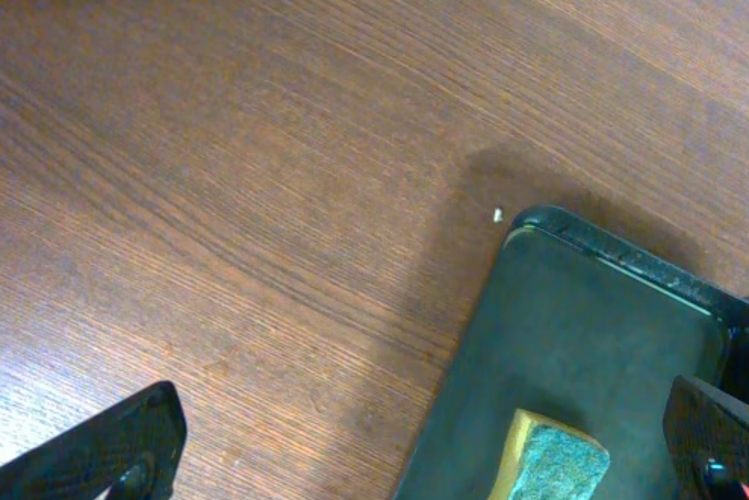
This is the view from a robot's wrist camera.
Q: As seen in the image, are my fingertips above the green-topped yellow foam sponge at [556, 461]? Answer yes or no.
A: yes
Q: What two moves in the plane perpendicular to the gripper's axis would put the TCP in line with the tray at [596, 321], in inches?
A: right by 4in; down by 5in
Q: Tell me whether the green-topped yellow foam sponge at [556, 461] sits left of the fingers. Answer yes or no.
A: no
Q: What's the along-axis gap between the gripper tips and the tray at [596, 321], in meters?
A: 0.20m
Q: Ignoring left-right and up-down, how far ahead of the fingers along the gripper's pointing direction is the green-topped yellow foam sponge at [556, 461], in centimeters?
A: 12cm
